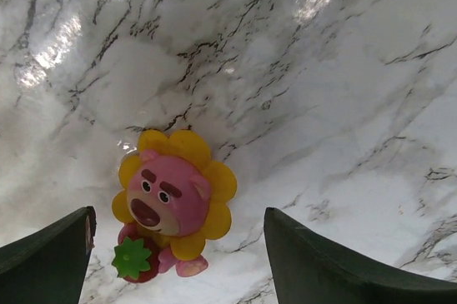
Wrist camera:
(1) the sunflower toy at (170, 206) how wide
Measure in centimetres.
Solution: 5.4
